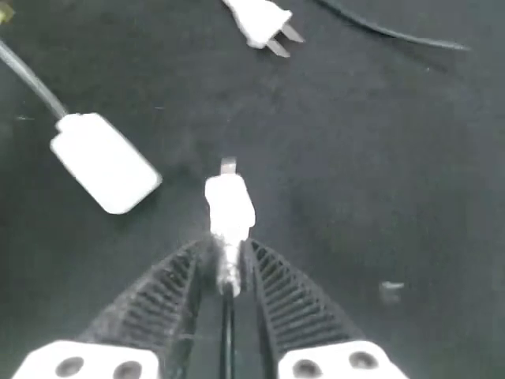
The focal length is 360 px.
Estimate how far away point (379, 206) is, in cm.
21.5
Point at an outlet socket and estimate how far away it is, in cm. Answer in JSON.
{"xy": [103, 161], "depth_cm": 19.3}
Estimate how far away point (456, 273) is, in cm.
22.3
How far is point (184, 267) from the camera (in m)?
0.11
